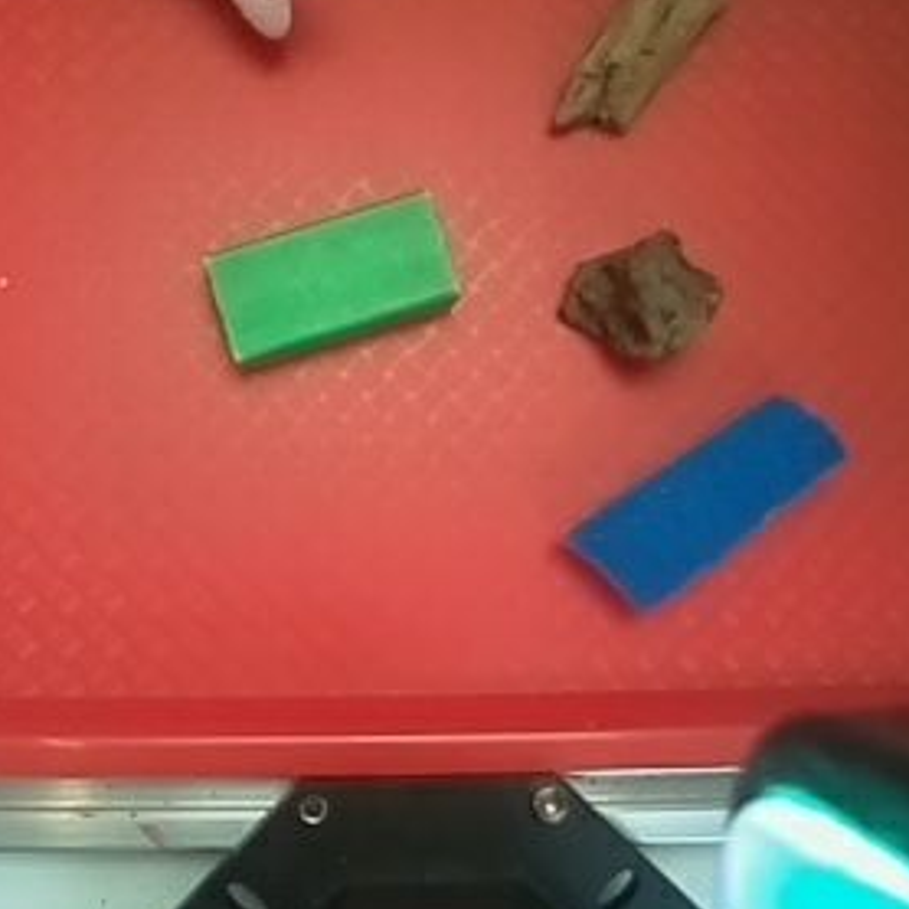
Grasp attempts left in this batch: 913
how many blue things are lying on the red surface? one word One
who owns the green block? Can't tell from the photo.
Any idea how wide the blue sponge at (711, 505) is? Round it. roughly 3 centimetres
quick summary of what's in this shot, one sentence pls Assorted loose items, some colourful and some brown and natural-looking, lie spread out on a textured red surface, with black hardware at the bottom edge.
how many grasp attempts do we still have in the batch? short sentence There are 913 grasp attempts left.
